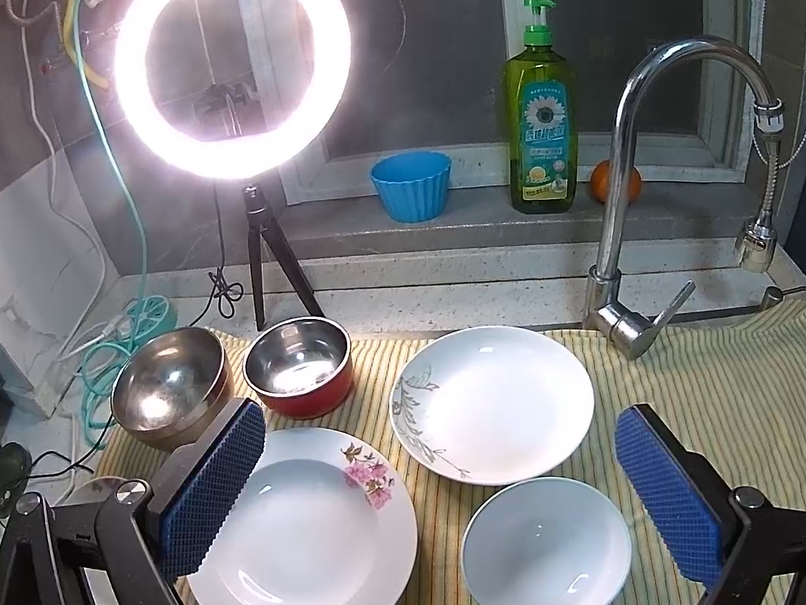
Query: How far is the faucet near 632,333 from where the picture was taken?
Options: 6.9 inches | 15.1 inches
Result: 15.1 inches
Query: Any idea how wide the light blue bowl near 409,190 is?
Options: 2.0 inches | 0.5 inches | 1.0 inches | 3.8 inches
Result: 3.8 inches
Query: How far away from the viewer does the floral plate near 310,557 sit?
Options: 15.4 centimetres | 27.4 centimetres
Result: 27.4 centimetres
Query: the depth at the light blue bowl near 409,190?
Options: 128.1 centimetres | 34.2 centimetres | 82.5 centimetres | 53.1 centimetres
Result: 53.1 centimetres
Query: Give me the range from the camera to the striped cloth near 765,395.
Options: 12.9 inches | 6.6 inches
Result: 12.9 inches
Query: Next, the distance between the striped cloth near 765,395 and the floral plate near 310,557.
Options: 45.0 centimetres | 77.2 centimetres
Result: 45.0 centimetres
